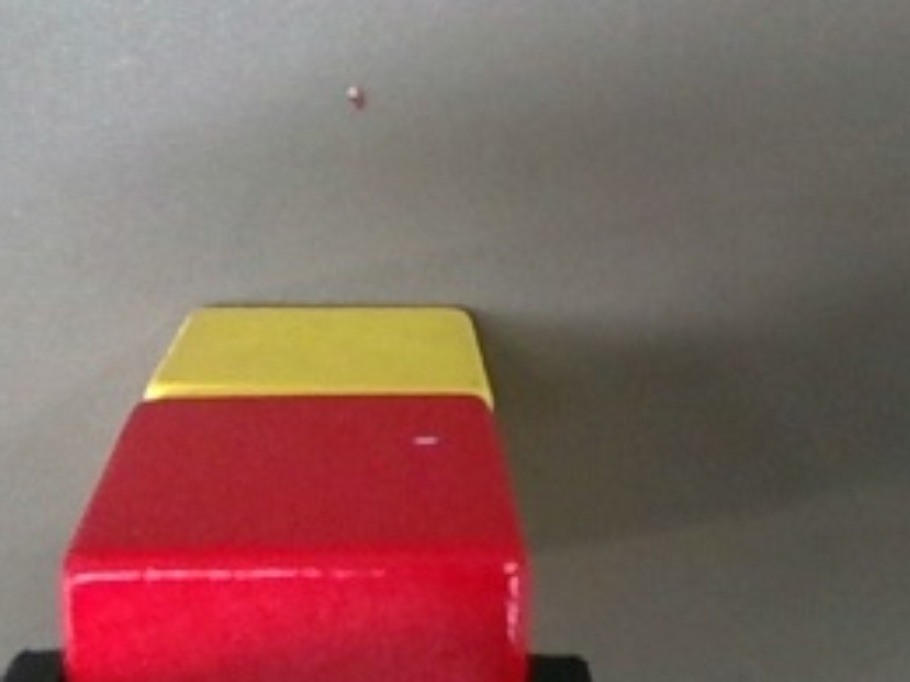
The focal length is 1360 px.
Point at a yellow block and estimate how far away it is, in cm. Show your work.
Pixel: (236, 347)
Edges: (170, 350), (481, 356)
Size in pixels = sqrt((481 - 170)^2 + (356 - 350)^2) = 311 px
True size: about 4.9 cm
Distance from the camera = focal length * true size / size in pixels = 1360 * 4.9 / 311 = 21.4 cm
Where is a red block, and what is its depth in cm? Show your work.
Pixel: (295, 568)
Edges: (68, 671), (523, 671)
Size in pixels = 523 - 68 = 455 px
True size: about 4.9 cm
Distance from the camera = focal length * true size / size in pixels = 1360 * 4.9 / 455 = 14.6 cm
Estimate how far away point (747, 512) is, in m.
0.244
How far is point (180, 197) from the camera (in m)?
0.234
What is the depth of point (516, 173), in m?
0.233
